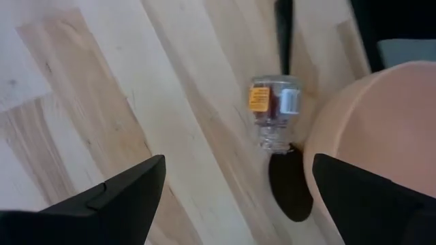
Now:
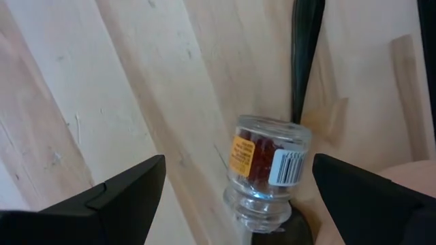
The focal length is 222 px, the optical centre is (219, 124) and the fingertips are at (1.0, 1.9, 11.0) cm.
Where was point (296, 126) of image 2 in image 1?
[288, 76]
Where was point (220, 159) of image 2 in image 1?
[239, 114]
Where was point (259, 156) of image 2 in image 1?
[272, 96]
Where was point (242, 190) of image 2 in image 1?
[263, 122]
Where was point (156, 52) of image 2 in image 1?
[187, 40]
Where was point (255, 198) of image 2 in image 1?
[272, 125]
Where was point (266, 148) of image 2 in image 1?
[276, 90]
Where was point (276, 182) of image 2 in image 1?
[286, 111]
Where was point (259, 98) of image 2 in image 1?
[258, 65]
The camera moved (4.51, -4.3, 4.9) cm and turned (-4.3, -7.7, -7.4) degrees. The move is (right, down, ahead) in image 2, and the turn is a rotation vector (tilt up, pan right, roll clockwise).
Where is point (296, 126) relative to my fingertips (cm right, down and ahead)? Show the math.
Match in image 1: (288, 76)
Lens distortion: small
With the camera's turn undone = (288, 76) rotated by (4.3, 7.7, 7.4) degrees = (331, 67)
Disparity in y = 67 − 126 = -59 px
Pixels from centre = 67 − 124 = -57 px
Depth = (focal length × move down − pixels from centre × move ahead) / disparity = (222 × (-4.3) − (-57) × 4.9) / (-59) = (-954.6 − (-279.3)) / (-59) = -675.3 / (-59) = 11.4 cm
Right of the camera = (x − centre x) × depth / focal length = (296 − 219) × 11.4 / 222 = 4.0 cm
Down from the camera = (y − centre y) × depth / focal length = (126 − 124) × 11.4 / 222 = 0.1 cm
From the fingertips = (right, down, depth) − fingertips = (4.0, 0.1, 11.4) − (1.0, 1.9, 11.0) = (3.0, -1.8, 0.4) cm
Between the fingers? maybe
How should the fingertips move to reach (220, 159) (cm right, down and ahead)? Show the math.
Match in image 1: (239, 114)
Lens distortion: small
With the camera's turn undone = (239, 114) rotated by (4.3, 7.7, 7.4) degrees = (272, 102)
Disparity in y = 102 − 159 = -57 px
Pixels from centre = 102 − 124 = -22 px
Depth = (focal length × move down − pixels from centre × move ahead) / disparity = (222 × (-4.3) − (-22) × 4.9) / (-57) = (-954.6 − (-107.8)) / (-57) = -846.8 / (-57) = 14.9 cm
Right of the camera = (x − centre x) × depth / focal length = (220 − 219) × 14.9 / 222 = 0.1 cm
Down from the camera = (y − centre y) × depth / focal length = (159 − 124) × 14.9 / 222 = 2.3 cm
From the fingertips = (right, down, depth) − fingertips = (0.1, 2.3, 14.9) − (1.0, 1.9, 11.0) = (-0.9, 0.4, 3.9) cm
Between the fingers? no
